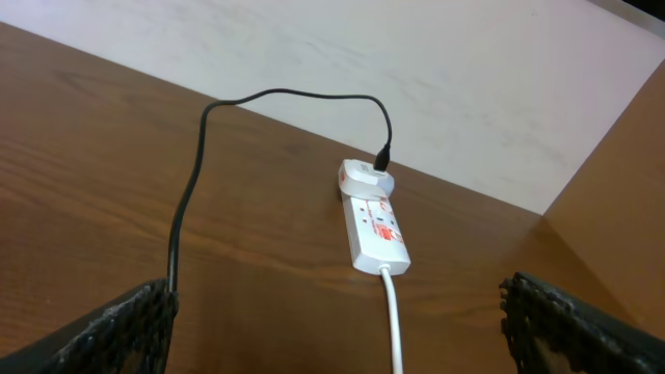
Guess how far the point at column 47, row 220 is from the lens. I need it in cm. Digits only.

27.6

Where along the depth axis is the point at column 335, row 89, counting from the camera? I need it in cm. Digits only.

58.7

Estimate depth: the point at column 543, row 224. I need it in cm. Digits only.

66.7

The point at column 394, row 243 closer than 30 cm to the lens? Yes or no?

no

